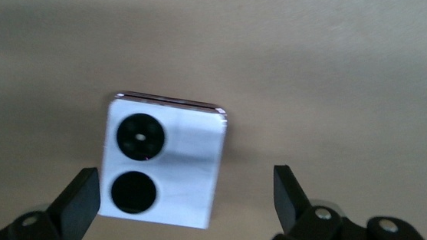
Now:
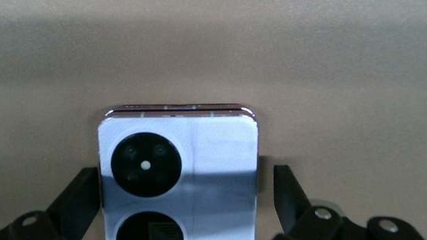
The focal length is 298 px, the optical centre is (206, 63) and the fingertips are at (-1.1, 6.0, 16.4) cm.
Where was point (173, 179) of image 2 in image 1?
[158, 150]
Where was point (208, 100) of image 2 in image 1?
[193, 98]
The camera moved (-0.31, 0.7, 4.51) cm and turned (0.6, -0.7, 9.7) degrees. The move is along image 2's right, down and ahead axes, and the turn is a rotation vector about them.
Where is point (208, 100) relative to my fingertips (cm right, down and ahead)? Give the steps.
In image 1: (193, 98)
Lens distortion: small
Corrected for the turn = (193, 98) rotated by (-0.6, 0.7, -9.7) degrees = (203, 103)
Shift in x = 203 − 208 = -5 px, too small to triangulate
Estimated depth ≈ 14.7 cm
Right of the camera = (x − centre x) × depth ÷ focal length = (208 − 206) × 14.7 ÷ 298 = 0.1 cm
Down from the camera = (y − centre y) × depth ÷ focal length = (100 − 63) × 14.7 ÷ 298 = 1.8 cm
From the fingertips = (right, down, depth) − fingertips = (0.1, 1.8, 14.7) − (-1.1, 6.0, 16.4) = (1.2, -4.2, -1.7) cm
Between the fingers? no
